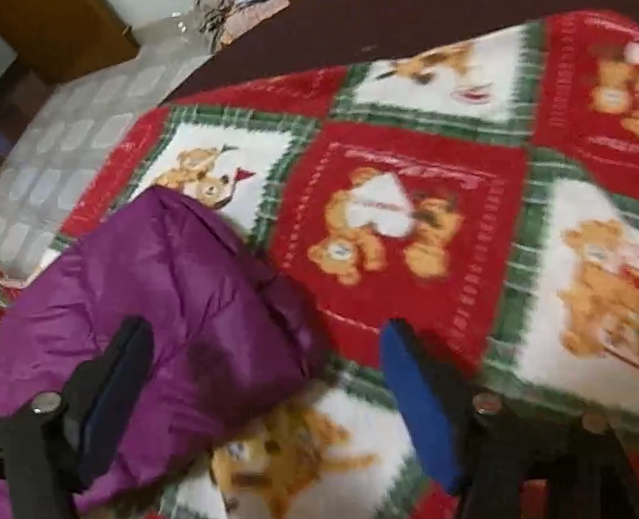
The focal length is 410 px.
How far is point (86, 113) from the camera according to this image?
150.3 cm

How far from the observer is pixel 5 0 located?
126.7 cm

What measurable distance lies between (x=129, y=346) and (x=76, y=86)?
88.52 inches

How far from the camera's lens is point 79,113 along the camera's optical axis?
1538 mm

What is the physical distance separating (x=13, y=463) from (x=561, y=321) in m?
0.153

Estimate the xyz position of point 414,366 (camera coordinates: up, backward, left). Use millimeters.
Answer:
(-26, -96, -24)

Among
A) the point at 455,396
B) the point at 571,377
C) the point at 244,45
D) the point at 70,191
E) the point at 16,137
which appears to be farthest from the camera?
the point at 16,137

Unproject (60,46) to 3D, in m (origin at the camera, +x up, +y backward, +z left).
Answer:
(1.095, -1.573, 1.319)

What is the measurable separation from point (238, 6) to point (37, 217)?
1.077 m

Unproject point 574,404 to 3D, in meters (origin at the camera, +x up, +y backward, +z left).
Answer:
(-0.048, -0.108, -0.085)

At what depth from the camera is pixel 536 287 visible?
0.128 meters

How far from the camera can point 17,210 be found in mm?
1373

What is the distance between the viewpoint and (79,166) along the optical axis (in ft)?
4.330

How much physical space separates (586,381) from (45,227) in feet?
5.115

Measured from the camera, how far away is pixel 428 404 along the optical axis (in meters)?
0.086

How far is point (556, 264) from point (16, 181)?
2.060 m

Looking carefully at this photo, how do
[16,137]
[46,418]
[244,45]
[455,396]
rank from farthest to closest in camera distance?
1. [16,137]
2. [244,45]
3. [455,396]
4. [46,418]

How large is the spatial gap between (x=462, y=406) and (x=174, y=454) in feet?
0.328

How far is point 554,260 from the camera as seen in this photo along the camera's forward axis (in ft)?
0.424

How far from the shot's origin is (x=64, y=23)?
142.1 cm

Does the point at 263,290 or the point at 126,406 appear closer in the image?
the point at 126,406

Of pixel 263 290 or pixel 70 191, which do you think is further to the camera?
pixel 70 191

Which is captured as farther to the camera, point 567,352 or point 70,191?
point 70,191
